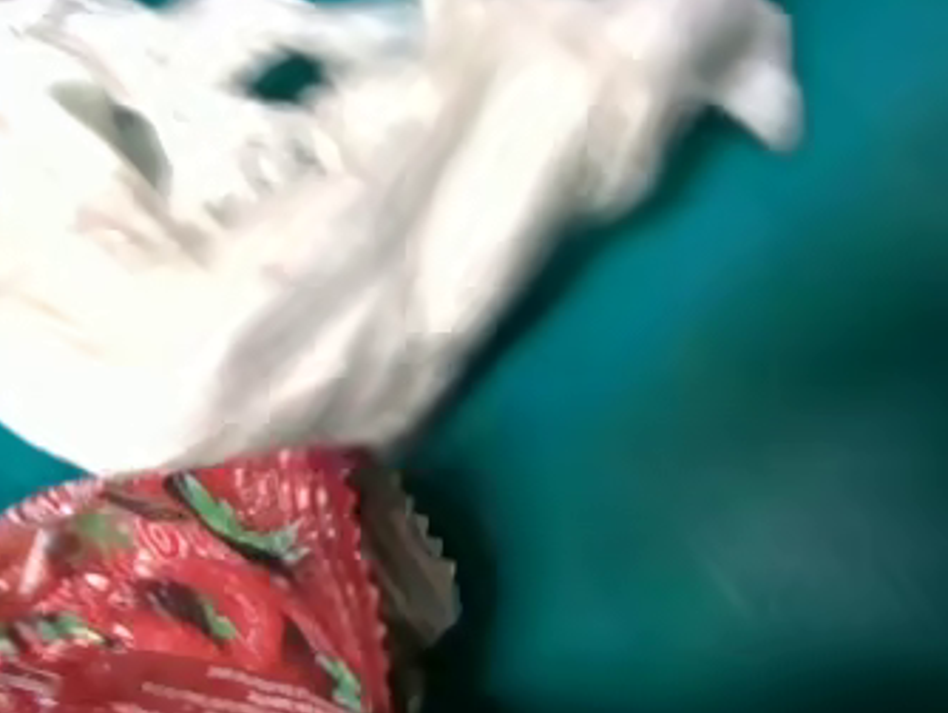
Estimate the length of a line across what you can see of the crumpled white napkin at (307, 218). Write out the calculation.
Actual size ≈ 4.9 cm
Endpoints: (307, 1), (307, 444)
Size in pixels = 444 − 1 = 443 px
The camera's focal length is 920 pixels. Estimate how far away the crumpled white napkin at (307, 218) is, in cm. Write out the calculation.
Distance = focal length × actual size ÷ size in pixels = 920 × 4.9 ÷ 443 = 10.2 cm
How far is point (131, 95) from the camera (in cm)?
11.0
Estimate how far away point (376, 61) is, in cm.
9.6
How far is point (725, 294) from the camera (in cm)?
9.6
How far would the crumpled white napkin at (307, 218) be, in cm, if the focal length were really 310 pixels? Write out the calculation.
Distance = focal length × actual size ÷ size in pixels = 310 × 4.9 ÷ 443 = 3.4 cm
